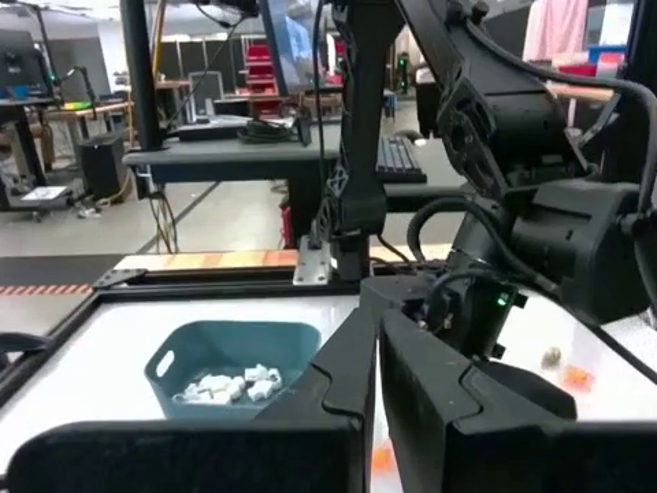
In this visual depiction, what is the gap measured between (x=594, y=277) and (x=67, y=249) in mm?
3439

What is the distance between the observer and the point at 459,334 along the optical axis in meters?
0.30

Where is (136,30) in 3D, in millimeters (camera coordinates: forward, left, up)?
(894, 385, 433)

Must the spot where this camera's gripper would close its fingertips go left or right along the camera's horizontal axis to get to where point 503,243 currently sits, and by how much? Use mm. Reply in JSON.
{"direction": "right", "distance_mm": 102}

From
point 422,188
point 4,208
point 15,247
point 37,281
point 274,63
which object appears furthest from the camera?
point 4,208

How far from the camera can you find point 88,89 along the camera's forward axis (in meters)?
4.25

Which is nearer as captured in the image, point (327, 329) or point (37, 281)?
point (327, 329)

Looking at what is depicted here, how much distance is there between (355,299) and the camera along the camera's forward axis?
60.7 centimetres

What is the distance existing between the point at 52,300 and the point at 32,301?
0.358 ft

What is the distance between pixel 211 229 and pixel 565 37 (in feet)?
10.18

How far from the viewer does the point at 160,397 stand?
38.2cm

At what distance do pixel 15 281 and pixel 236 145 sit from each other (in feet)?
7.88

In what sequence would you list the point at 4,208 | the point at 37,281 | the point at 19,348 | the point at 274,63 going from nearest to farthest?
the point at 19,348
the point at 274,63
the point at 37,281
the point at 4,208

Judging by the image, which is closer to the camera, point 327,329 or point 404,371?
point 404,371

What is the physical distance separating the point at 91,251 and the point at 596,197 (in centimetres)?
329.8

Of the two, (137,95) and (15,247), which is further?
(15,247)

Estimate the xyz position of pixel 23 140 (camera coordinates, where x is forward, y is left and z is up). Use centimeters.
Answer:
(390.0, 266.2, 92.7)

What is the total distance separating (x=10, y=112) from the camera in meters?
3.52

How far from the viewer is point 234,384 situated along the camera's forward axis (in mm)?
432

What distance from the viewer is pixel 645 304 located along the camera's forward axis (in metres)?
0.25

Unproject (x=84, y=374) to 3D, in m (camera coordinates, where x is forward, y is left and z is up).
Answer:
(0.482, 0.265, -0.139)

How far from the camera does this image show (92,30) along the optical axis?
14.457ft

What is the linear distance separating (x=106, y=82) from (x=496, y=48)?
5.17 meters

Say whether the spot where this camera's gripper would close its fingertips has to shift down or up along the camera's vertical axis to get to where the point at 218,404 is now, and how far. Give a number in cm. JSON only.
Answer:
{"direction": "down", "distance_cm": 11.7}

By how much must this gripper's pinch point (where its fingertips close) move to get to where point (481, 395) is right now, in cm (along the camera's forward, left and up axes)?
(-4.5, -1.0, -0.2)

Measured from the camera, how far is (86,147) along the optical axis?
3664mm

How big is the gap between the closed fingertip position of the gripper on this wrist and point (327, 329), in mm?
440
